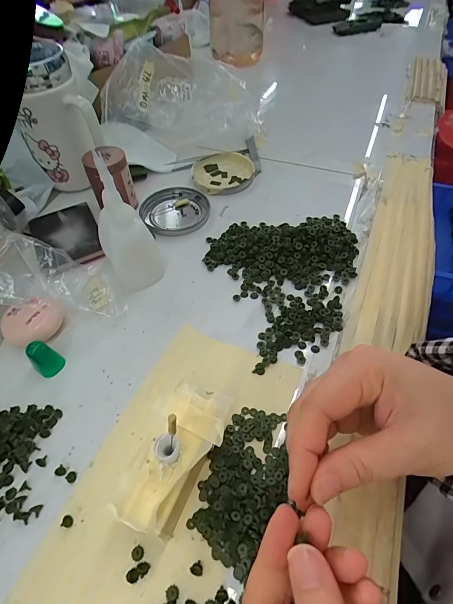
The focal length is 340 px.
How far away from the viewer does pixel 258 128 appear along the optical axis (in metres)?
0.502

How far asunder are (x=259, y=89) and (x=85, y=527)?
758 mm

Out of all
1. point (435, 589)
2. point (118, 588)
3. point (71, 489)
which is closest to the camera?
point (118, 588)

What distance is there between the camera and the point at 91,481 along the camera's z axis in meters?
0.227

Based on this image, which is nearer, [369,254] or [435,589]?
[435,589]

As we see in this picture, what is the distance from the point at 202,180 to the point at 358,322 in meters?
0.267

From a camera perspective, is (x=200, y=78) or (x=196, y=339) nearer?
(x=196, y=339)

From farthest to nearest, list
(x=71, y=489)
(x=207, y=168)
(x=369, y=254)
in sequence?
(x=207, y=168)
(x=369, y=254)
(x=71, y=489)

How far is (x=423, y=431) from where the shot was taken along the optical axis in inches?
6.61

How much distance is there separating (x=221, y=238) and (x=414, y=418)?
0.843 feet

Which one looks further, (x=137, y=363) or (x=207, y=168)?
(x=207, y=168)

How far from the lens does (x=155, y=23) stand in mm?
524

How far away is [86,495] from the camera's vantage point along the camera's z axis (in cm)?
22.2

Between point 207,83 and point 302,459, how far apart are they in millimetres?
503

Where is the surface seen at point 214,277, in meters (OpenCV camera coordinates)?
(-0.012, -0.024, 0.337)

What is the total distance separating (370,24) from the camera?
0.811 meters

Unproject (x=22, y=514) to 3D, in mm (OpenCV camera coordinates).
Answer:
(-129, 134, 215)

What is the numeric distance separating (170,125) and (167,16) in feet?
0.702

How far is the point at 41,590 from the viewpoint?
193 millimetres

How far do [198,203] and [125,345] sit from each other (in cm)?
20.2

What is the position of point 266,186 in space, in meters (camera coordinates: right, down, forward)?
(0.058, -0.168, 0.498)

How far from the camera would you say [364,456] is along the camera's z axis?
0.168m

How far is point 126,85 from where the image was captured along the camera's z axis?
1.450 ft
